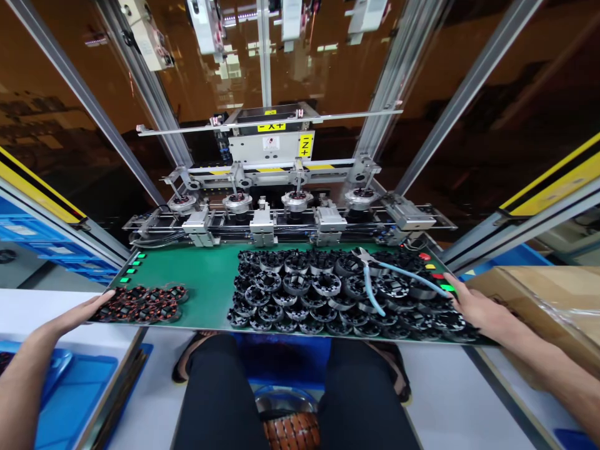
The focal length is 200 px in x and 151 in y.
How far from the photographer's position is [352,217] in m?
0.685

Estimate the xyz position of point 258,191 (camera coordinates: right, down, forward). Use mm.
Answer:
(-174, -184, 807)

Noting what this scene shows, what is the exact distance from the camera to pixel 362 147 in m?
1.189

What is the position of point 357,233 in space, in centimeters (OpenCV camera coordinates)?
(16.3, 3.4, 65.8)

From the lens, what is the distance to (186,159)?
1088 mm

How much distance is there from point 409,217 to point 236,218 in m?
0.470

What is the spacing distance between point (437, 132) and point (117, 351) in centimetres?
126.0

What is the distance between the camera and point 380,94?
0.996 m

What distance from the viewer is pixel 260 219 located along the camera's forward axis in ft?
1.663

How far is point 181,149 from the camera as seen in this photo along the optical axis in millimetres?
1019

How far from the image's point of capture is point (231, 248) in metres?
0.625

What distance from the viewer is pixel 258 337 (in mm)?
1029

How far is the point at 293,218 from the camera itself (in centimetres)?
67.2

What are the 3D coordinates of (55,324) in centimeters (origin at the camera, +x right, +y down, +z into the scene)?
(-49.1, 27.2, 28.7)

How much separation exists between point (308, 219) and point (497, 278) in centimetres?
46.8

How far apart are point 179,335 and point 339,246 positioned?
102.8 centimetres

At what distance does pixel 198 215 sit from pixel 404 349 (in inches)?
45.91

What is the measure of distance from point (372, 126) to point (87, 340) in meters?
1.556
